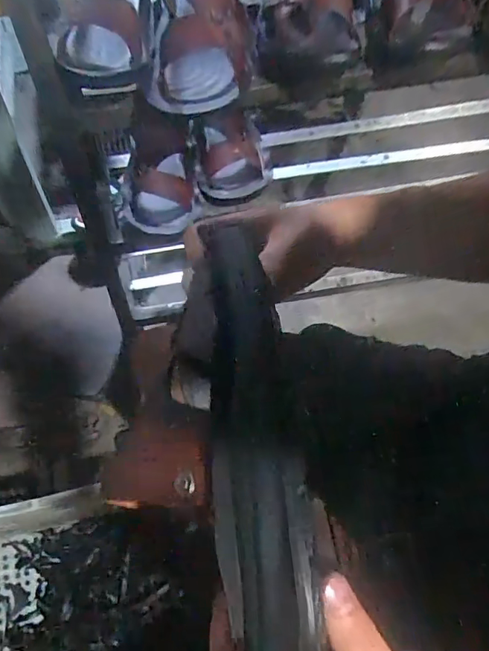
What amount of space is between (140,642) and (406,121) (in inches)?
40.97

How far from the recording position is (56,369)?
1.236m

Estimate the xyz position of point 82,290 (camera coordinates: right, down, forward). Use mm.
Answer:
(-467, -96, 1350)

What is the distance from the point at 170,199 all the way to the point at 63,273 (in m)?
0.722

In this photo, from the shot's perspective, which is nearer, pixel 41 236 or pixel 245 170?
pixel 245 170

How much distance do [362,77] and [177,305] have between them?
1.718 ft

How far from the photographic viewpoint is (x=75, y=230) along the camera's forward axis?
131.8 centimetres

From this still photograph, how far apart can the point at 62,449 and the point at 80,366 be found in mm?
250

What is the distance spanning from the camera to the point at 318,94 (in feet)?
2.092

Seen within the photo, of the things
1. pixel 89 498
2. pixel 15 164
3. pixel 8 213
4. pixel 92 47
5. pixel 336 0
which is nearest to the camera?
pixel 92 47

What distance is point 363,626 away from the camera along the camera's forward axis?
0.220m

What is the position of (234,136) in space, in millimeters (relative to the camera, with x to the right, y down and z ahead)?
(-21, -283, 765)

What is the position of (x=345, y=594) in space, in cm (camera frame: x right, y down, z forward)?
(4.7, 12.8, 22.5)

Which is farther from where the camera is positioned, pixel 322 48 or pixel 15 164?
pixel 15 164

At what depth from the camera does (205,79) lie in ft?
1.819

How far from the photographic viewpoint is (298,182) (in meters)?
0.828

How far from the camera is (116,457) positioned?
116.2 cm

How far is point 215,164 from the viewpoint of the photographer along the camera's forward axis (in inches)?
30.20

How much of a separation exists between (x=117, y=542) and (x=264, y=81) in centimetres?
84.0

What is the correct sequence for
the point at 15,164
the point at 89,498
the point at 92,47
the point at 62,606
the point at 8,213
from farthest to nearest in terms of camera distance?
1. the point at 8,213
2. the point at 15,164
3. the point at 62,606
4. the point at 89,498
5. the point at 92,47

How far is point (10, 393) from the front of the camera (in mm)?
1160

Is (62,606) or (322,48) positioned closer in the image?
(322,48)

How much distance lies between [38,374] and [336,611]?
1.156m
